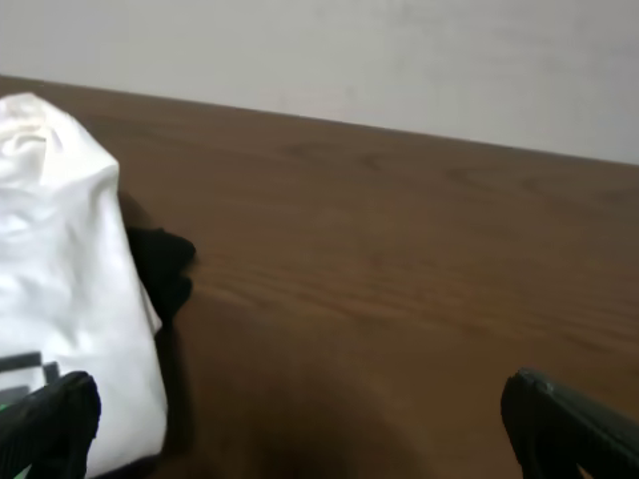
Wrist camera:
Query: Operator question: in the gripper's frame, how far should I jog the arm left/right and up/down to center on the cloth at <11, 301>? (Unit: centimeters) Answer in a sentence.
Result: It's 12.8 centimetres to the left and 3.5 centimetres down.
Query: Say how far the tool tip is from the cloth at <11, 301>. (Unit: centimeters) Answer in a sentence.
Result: The cloth at <11, 301> is 15.8 centimetres away.
